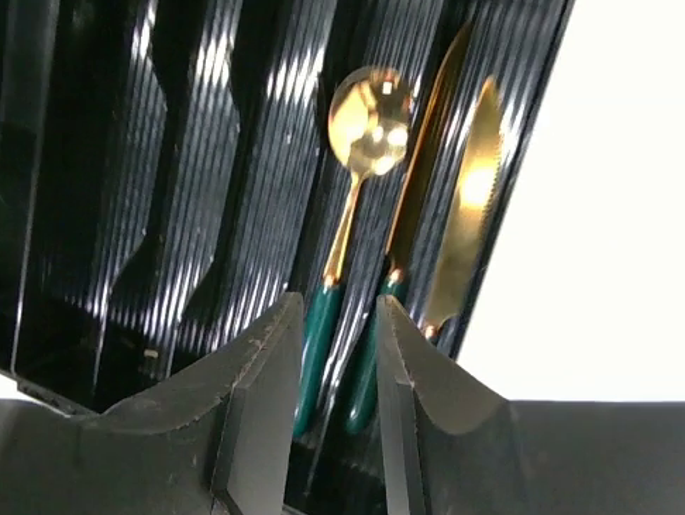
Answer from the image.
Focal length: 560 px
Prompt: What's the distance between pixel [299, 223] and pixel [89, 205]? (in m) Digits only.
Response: 0.121

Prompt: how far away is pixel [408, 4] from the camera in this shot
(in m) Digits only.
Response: 0.236

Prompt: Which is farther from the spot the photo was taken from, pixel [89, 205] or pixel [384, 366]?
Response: pixel [89, 205]

